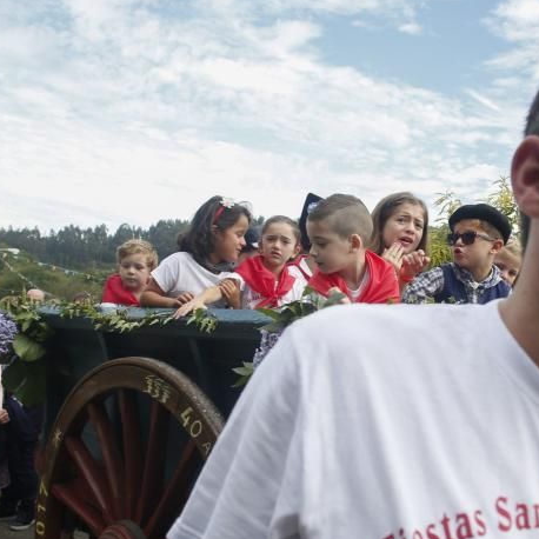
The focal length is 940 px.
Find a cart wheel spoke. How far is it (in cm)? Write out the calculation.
Position in the image: (131, 452)
Endpoints: (126, 388), (134, 517)
Span in pixels = √((134 − 126)² + (517 − 388)²) = 129 px
Actual span ≈ 47.2 cm
Depth = focal length × actual span ÷ span in pixels = 940 × 47.2 ÷ 129 = 343.9 cm
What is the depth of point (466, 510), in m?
1.82
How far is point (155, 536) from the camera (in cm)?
333.8
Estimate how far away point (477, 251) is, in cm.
401.5
